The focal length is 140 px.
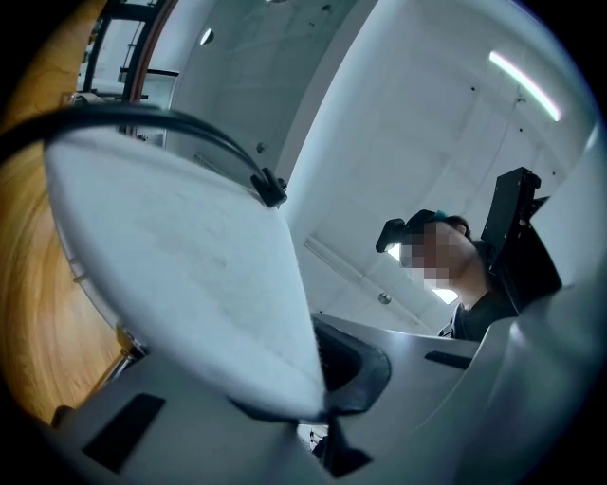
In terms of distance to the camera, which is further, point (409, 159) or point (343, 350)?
point (409, 159)

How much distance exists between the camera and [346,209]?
76.67 inches

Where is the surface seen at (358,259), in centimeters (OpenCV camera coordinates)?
(84.9, 24.9, 208.6)

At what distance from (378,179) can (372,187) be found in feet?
0.426

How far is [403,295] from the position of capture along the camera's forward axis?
1.896m

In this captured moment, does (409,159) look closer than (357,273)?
Yes

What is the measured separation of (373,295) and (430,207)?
149.4cm

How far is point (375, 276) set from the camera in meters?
2.025

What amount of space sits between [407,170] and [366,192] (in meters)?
0.593

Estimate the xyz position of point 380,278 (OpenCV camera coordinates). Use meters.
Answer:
(1.197, 0.539, 1.990)

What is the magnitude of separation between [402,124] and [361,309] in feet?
8.958

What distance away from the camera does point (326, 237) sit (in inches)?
87.21

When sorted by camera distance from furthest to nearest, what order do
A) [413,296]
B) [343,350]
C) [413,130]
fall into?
1. [413,296]
2. [413,130]
3. [343,350]

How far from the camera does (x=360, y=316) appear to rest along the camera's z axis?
7.101ft

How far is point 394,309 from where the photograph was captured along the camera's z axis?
1960 millimetres

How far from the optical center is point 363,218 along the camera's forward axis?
1873 mm

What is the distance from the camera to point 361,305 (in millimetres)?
2135

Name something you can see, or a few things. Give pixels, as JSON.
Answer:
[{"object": "white shade", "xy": [180, 255]}]
